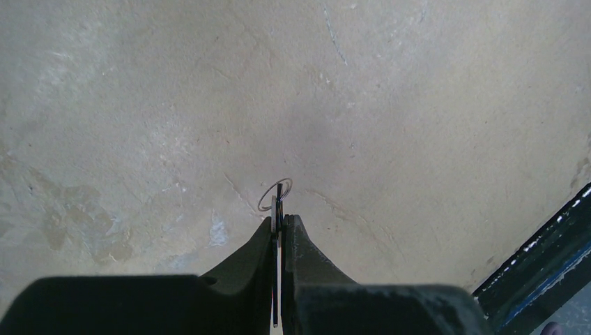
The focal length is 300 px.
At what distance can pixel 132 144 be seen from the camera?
0.564 ft

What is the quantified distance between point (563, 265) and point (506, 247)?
8.0 centimetres

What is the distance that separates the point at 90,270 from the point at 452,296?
0.231 metres

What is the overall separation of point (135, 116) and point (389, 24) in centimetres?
15.8

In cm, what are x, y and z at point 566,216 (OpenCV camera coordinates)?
(25.4, 4.4, 28.2)

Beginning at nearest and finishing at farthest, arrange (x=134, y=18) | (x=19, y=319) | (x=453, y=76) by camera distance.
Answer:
(x=19, y=319) → (x=134, y=18) → (x=453, y=76)

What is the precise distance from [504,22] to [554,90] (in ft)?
0.247

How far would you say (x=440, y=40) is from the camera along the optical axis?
0.626 feet

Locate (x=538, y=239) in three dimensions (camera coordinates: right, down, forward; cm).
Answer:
(23.0, 6.7, 28.6)

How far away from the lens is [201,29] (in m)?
0.158

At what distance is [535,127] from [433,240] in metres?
0.121

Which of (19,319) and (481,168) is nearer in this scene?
(19,319)

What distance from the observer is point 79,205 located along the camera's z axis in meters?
0.178

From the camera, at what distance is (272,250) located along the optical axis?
0.328 feet

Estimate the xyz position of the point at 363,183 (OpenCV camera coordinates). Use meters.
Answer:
(0.046, 0.010, 0.218)

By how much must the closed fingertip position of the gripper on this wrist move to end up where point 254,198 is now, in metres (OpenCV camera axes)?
(-0.023, -0.005, 0.055)

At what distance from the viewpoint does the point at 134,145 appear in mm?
172

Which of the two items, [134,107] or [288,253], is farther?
[134,107]

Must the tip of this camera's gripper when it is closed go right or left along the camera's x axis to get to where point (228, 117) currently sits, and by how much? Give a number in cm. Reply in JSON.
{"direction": "left", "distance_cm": 3.5}

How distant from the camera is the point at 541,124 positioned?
0.775 feet

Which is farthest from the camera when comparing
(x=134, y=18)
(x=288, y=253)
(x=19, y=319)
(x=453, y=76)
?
(x=453, y=76)

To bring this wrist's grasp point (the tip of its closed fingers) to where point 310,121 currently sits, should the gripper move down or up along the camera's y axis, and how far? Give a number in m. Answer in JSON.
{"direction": "up", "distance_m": 0.055}

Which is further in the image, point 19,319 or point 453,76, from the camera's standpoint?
point 453,76

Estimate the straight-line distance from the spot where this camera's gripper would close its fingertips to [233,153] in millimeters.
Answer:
62

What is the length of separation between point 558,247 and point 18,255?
44.5cm

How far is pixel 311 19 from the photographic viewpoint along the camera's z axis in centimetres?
16.9

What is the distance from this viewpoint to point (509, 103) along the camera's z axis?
222 mm
